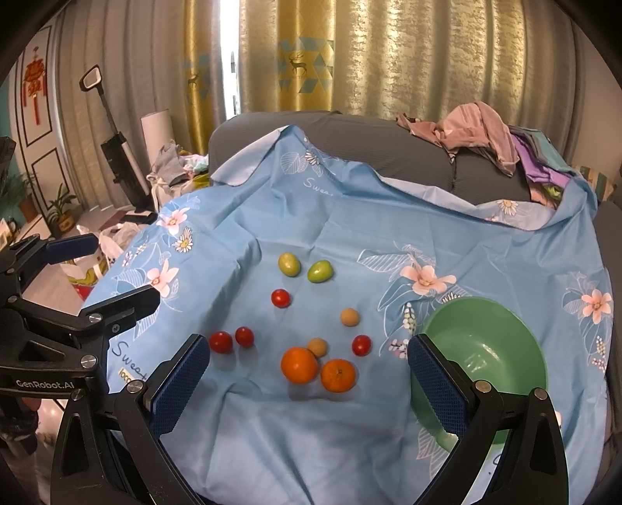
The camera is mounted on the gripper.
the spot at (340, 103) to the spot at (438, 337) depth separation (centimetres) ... 59.4
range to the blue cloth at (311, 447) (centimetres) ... 20.5
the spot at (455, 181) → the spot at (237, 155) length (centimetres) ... 64.0
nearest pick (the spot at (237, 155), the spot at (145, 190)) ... spot at (237, 155)
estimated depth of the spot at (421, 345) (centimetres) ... 9.3
